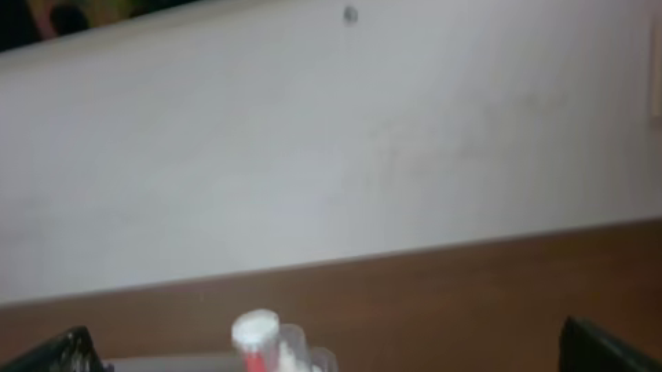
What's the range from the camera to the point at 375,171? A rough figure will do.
62 cm or so.
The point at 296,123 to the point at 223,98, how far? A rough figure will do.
About 10 cm, straight-line.
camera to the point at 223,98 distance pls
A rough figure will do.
60 cm or so.
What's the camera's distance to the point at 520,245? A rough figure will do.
Maybe 61 cm.
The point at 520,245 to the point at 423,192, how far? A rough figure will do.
Best guess: 15 cm.
